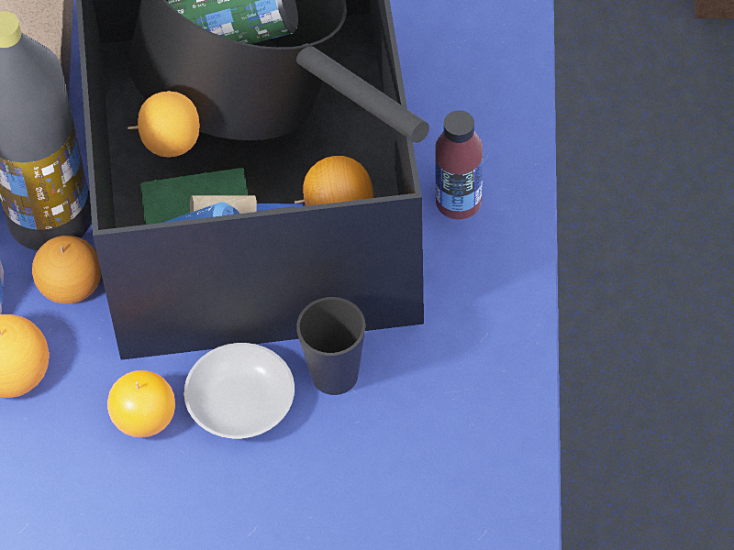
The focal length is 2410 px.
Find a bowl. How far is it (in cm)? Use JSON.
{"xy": [239, 390], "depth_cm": 233.9}
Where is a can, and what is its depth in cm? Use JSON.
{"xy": [241, 17], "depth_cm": 239.0}
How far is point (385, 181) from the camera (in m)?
2.47
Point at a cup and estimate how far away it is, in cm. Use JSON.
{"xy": [332, 343], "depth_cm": 234.3}
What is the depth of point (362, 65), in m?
2.55
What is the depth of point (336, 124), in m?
2.51
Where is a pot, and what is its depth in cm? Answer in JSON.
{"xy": [253, 74], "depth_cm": 232.4}
